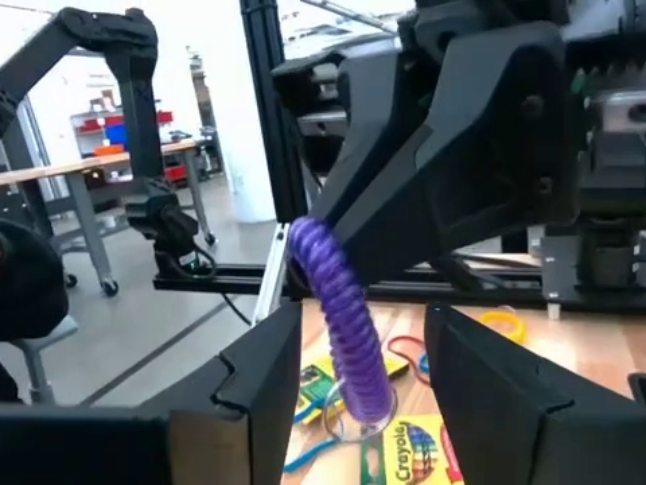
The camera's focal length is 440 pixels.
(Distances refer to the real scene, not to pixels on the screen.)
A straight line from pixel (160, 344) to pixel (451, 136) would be 2.44m long.
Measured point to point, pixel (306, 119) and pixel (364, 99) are 0.06m apart.
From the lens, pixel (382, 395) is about 0.11m away.
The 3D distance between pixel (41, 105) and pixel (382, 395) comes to 5.88m.
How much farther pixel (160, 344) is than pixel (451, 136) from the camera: 2.20m.
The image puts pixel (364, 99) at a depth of 0.14m.
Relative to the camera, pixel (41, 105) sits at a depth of 4.82m.
